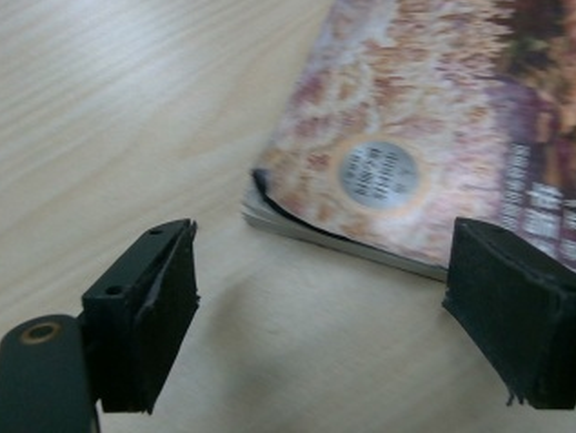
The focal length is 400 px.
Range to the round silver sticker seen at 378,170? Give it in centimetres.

11.9 cm

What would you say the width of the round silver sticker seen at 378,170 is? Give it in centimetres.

2.3 cm

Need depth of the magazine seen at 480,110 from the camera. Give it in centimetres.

12.6 cm

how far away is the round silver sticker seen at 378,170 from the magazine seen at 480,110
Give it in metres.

0.040 m

